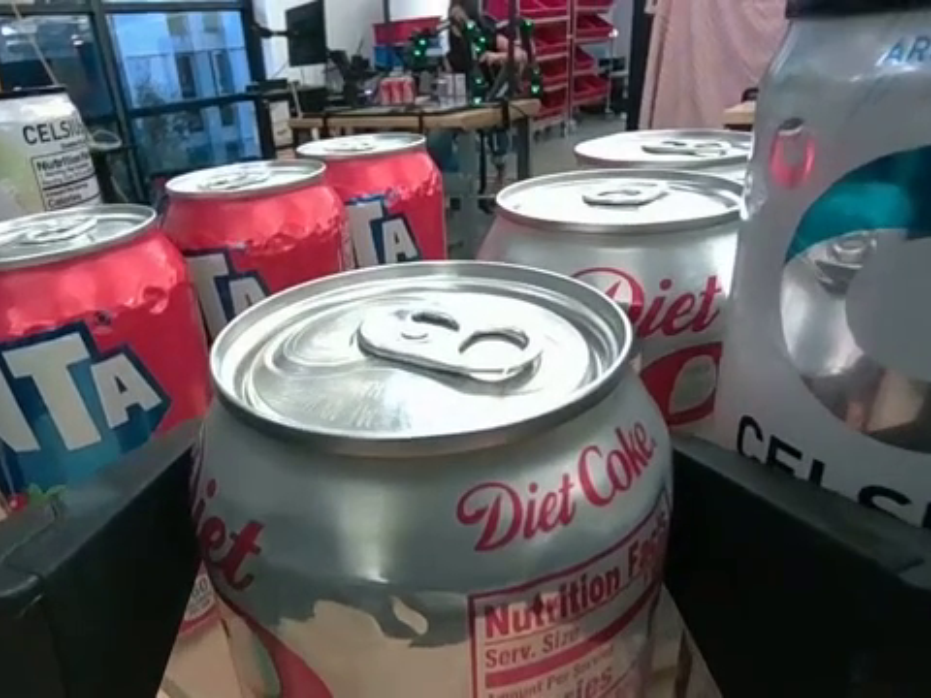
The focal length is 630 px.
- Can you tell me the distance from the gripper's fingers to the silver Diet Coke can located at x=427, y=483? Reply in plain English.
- The separation between the fingertips and the silver Diet Coke can located at x=427, y=483 measures 4.2 centimeters.
